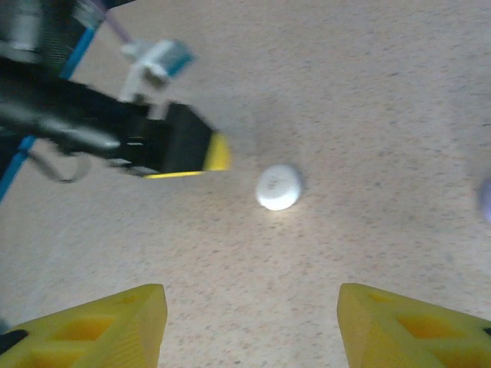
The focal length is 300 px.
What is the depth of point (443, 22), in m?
0.317
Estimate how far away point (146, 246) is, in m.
0.383
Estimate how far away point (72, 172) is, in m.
0.537
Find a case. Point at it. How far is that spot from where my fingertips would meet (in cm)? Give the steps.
Where the fingertips would meet: pixel (251, 298), depth ≈ 9.3 cm
Case: pixel (278, 187), depth ≈ 30.4 cm
Ahead = object depth - fingertip depth = 30.4 - 9.3 = 21.1 cm
Right of the fingertips ≈ 3.1 cm
Down from the fingertips ≈ -3.4 cm
Total distance = sqrt(ahead^2 + right^2 + down^2) = sqrt(21.1^2 + 3.1^2 + (-3.4)^2) = 21.6 cm
